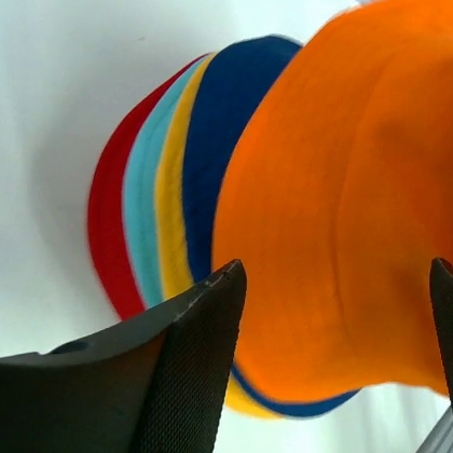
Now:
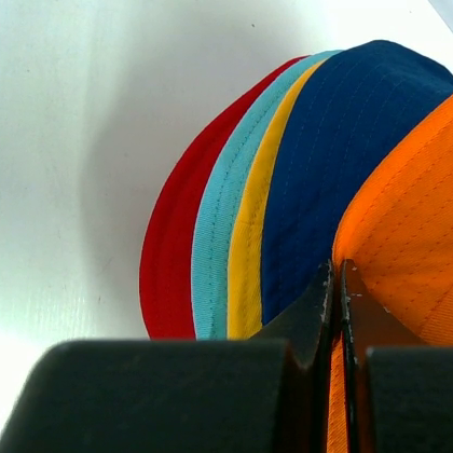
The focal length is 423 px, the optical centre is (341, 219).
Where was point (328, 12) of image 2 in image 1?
[218, 11]
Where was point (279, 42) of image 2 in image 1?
[173, 48]
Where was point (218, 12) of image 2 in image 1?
[102, 33]
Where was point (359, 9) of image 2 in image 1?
[251, 1]
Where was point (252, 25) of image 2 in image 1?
[141, 38]
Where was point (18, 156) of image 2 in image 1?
out of view
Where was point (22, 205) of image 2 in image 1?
out of view
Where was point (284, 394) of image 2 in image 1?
on the gripper
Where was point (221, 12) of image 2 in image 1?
[106, 33]
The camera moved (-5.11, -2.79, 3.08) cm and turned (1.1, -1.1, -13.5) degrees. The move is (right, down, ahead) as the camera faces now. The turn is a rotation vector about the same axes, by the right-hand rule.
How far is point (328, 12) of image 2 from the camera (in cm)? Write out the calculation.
Same point in image 1: (218, 11)
Lens distortion: small
Without the rotation = (218, 11) rotated by (-1.1, 1.1, 13.5) degrees = (278, 0)
Disparity in x = 278 - 328 = -50 px
Pixels from centre = 278 - 341 = -63 px
Depth = (focal length · move right - pixels from centre · move ahead) / disparity = (423 · (-5.11) - (-63) · 3.08) / (-50) = (-2161.53 - (-194.04)) / (-50) = -1967.49 / (-50) = 39.3 cm
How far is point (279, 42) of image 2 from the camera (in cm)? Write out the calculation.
Same point in image 1: (173, 48)
Lens distortion: small
Without the rotation = (173, 48) rotated by (-1.1, 1.1, 13.5) degrees = (226, 25)
Disparity in x = 226 - 279 = -53 px
Pixels from centre = 226 - 341 = -115 px
Depth = (focal length · move right - pixels from centre · move ahead) / disparity = (423 · (-5.11) - (-115) · 3.08) / (-53) = (-2161.53 - (-354.2)) / (-53) = -1807.33 / (-53) = 34.1 cm
